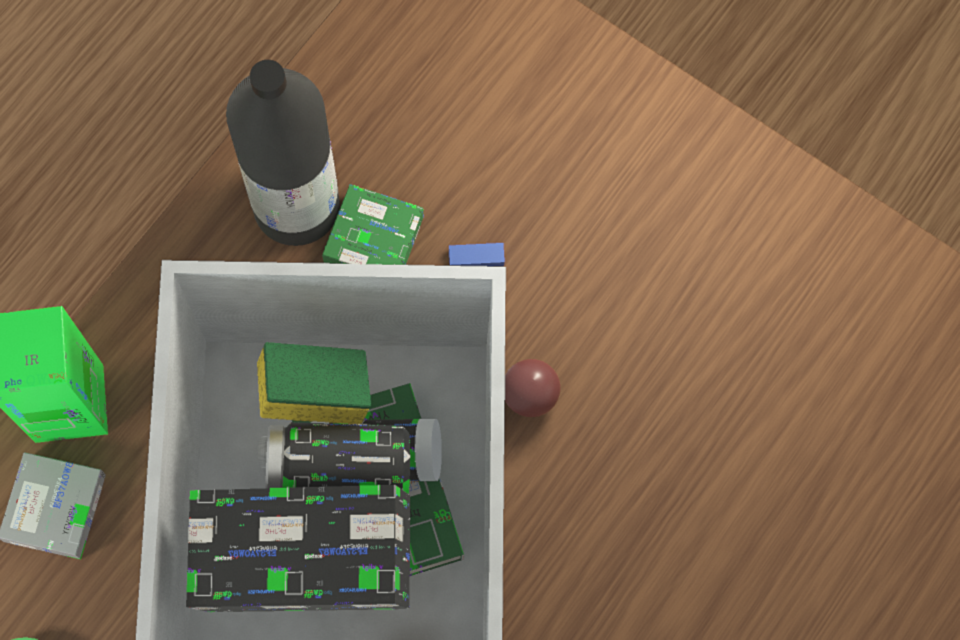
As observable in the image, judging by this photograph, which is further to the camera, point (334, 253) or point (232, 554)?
point (334, 253)

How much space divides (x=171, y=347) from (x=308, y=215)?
0.784 feet

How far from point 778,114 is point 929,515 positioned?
1.05 meters

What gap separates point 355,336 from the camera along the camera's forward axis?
1703 mm

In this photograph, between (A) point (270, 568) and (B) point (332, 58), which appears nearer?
(A) point (270, 568)

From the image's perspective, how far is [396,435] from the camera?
1.54 metres

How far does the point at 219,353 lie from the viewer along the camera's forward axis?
1726 mm

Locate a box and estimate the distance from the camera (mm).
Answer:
(50,376), 1516 mm

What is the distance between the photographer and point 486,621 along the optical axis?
4.976 feet

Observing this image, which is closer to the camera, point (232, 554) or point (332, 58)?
point (232, 554)

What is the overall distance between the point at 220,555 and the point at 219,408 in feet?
0.93

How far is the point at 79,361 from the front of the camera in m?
1.59

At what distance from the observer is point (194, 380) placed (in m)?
1.65

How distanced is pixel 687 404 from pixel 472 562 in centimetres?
26.4

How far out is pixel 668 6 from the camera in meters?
2.67

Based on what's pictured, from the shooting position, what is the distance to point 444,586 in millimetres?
1664

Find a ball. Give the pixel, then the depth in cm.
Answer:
[531, 388], 166.8 cm

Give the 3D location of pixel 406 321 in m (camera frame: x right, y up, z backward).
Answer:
(-0.070, -0.001, -1.653)

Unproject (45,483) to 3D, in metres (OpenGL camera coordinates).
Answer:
(-0.414, -0.156, -1.662)
